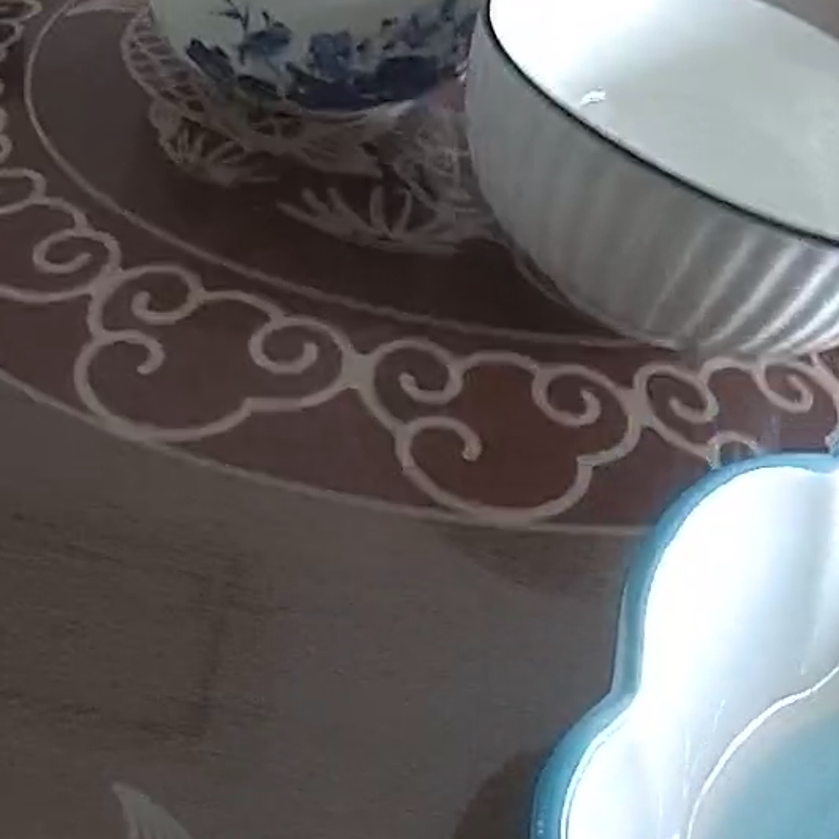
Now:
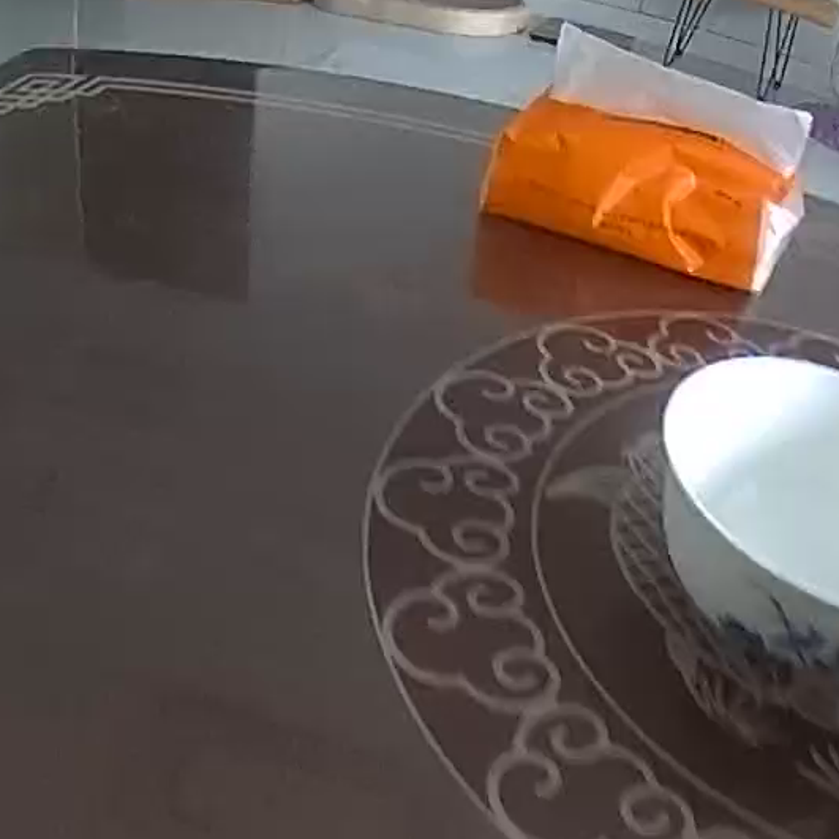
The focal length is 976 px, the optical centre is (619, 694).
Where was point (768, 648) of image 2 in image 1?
[239, 69]
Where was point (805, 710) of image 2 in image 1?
[308, 156]
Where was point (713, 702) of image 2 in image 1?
[188, 154]
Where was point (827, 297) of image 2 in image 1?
out of view
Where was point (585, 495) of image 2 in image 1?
[109, 9]
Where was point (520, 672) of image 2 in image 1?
out of view
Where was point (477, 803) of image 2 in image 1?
out of view
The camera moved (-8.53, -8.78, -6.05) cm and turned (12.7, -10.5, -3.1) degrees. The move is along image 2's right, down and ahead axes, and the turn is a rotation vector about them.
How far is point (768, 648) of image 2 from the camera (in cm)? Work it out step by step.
Match in image 1: (239, 69)
Lens distortion: too large to triangulate
Depth by eye: about 27.2 cm
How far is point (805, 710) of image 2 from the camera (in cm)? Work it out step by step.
Match in image 1: (308, 156)
Lens distortion: too large to triangulate
Depth by eye: about 29.3 cm
